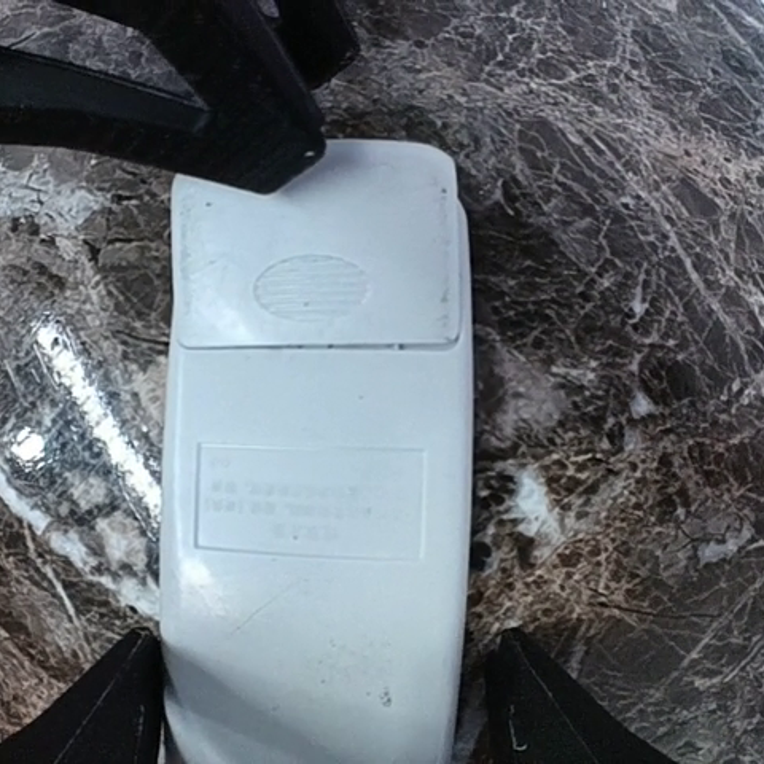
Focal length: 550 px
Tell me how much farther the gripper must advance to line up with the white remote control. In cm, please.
Looks like 1.3 centimetres.
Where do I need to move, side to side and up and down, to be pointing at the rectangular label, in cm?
0.1 centimetres to the right and 3.3 centimetres up, then it's aligned.
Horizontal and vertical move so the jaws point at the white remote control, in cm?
Move the gripper 0.2 centimetres to the left and 4.1 centimetres up.
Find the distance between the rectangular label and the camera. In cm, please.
Its depth is about 8.5 centimetres.
